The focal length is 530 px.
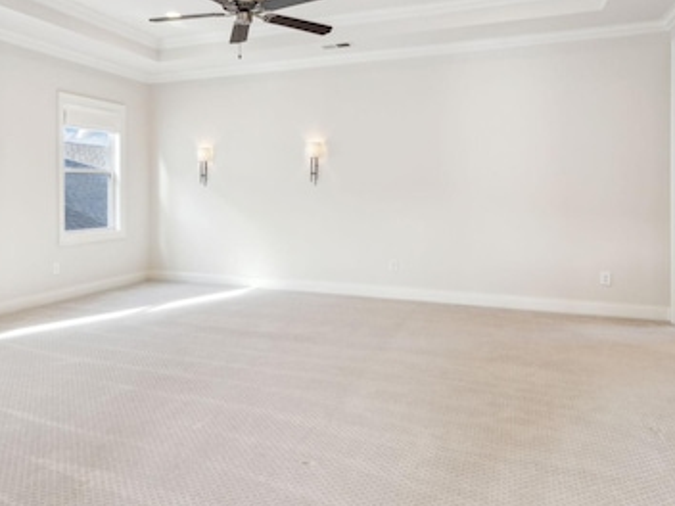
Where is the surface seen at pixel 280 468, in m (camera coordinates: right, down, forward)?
(-0.27, 0.95, 2.50)

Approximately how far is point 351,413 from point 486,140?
3.63 meters

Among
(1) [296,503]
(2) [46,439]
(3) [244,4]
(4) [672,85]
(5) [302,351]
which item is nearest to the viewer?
(1) [296,503]

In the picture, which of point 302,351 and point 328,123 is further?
point 328,123

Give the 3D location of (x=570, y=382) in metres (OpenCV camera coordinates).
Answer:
(1.48, 0.81, 3.72)

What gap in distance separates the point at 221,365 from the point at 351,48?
12.3ft

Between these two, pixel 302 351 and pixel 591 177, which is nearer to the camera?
pixel 302 351

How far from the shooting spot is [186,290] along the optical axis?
649 cm

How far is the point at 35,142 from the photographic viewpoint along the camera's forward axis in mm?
5258

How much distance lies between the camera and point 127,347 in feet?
13.8

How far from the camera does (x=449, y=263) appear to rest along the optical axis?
6.00 meters

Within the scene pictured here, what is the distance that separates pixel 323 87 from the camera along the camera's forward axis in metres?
6.17

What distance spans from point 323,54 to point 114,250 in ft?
11.6

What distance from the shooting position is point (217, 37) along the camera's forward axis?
5.72 metres

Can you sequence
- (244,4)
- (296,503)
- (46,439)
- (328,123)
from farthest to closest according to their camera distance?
1. (328,123)
2. (244,4)
3. (46,439)
4. (296,503)

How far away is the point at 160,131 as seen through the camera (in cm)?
693

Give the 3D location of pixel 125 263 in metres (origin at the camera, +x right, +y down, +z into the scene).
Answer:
(-2.78, 0.12, 6.76)

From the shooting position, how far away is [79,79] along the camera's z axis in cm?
573

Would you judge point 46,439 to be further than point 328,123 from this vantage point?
No

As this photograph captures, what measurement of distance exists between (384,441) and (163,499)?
3.59 ft

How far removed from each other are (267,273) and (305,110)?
2.08 meters

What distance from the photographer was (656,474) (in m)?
2.60

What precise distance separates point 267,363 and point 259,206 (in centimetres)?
305
